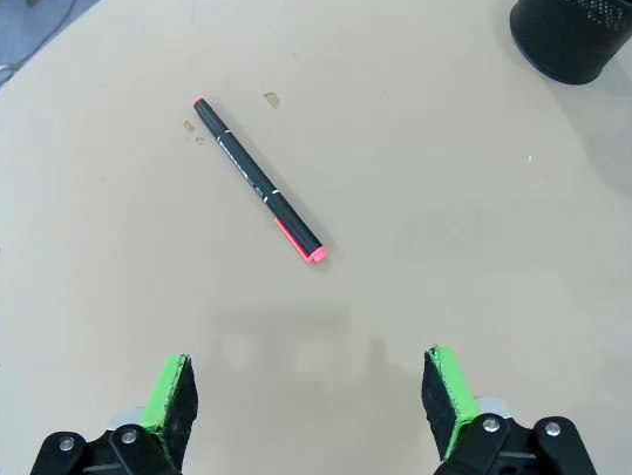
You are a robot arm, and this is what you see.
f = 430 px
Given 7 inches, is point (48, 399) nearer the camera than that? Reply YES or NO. NO
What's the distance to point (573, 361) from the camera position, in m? 0.224 metres
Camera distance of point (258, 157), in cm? 26.1 centimetres
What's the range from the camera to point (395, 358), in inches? 9.3 inches
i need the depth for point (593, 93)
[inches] 9.7 inches
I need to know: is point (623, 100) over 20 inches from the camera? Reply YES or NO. NO
